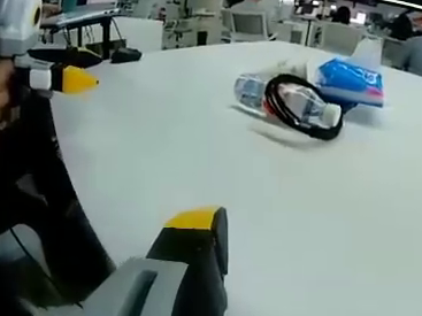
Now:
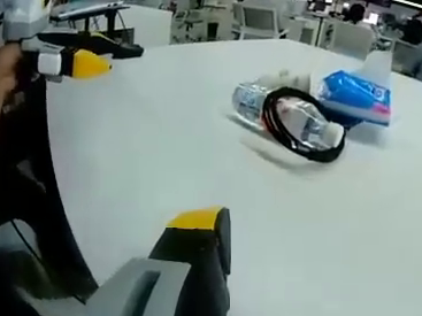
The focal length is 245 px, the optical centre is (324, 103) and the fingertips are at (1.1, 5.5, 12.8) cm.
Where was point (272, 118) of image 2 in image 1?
[275, 101]
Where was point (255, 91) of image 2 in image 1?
[256, 80]
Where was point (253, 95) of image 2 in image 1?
[254, 84]
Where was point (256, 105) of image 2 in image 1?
[258, 94]
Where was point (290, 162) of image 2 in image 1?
[293, 141]
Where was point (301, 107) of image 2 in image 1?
[301, 91]
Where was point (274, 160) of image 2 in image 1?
[277, 140]
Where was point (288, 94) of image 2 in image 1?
[287, 81]
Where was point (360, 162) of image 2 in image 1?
[358, 142]
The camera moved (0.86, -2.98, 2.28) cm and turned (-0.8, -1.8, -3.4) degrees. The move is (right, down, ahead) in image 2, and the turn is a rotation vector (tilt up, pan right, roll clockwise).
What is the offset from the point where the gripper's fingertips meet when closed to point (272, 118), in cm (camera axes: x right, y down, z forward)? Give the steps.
In image 1: (275, 101)
Lens distortion: small
Without the rotation = (275, 101) rotated by (0.8, 1.8, 3.4) degrees = (283, 95)
Shift in y = 95 - 118 = -23 px
Pixels from centre = 95 - 103 = -8 px
Depth = (focal length * move down - pixels from centre * move ahead) / shift = (245 * (-2.98) - (-8) * 2.28) / (-23) = (-730.1 - (-18.24)) / (-23) = -711.86 / (-23) = 31.0 cm
Right of the camera: about -6.8 cm
Down from the camera: about 2.0 cm
From the fingertips = (right, down, depth) - fingertips = (-6.8, 2.0, 31.0) - (1.1, 5.5, 12.8) = (-7.9, -3.5, 18.2) cm
Is that point where the fingertips would close? no
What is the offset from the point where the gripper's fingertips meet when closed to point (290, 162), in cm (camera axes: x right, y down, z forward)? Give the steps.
In image 1: (293, 141)
Lens distortion: small
Without the rotation = (293, 141) rotated by (0.8, 1.8, 3.4) degrees = (299, 136)
Shift in y = 136 - 162 = -26 px
Pixels from centre = 136 - 103 = 33 px
Depth = (focal length * move down - pixels from centre * move ahead) / shift = (245 * (-2.98) - 33 * 2.28) / (-26) = (-730.1 - 75.24) / (-26) = -805.34 / (-26) = 31.0 cm
Right of the camera: about -4.5 cm
Down from the camera: about 7.7 cm
From the fingertips = (right, down, depth) - fingertips = (-4.5, 7.7, 31.0) - (1.1, 5.5, 12.8) = (-5.6, 2.2, 18.2) cm
Is that point where the fingertips would close? no
